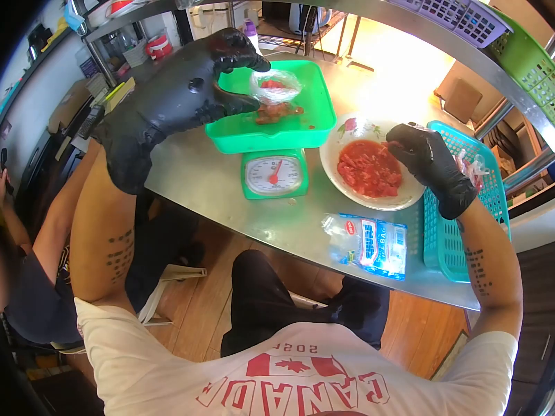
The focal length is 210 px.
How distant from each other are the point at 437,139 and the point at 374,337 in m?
0.518

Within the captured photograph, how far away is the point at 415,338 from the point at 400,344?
11.0 cm

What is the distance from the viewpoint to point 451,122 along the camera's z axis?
1.586 feet

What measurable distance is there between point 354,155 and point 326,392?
0.411m

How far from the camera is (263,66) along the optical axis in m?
0.190

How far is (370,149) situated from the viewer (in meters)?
0.415

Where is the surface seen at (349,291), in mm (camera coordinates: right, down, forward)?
(217, 260, 598)

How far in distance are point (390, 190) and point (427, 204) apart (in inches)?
3.82

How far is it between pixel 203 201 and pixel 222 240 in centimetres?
83.5

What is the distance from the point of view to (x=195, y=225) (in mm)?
1128

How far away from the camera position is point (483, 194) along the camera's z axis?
35.6cm

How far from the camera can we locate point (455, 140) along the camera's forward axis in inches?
14.60

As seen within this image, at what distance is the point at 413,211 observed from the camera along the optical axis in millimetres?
414

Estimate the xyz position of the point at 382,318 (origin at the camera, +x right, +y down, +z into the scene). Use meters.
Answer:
(0.291, 0.316, 0.494)

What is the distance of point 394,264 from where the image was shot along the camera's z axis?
0.338m

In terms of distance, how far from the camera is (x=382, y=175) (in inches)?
15.19

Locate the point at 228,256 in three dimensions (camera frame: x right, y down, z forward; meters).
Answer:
(-0.283, 0.275, 1.184)

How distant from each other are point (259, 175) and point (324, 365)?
12.56 inches
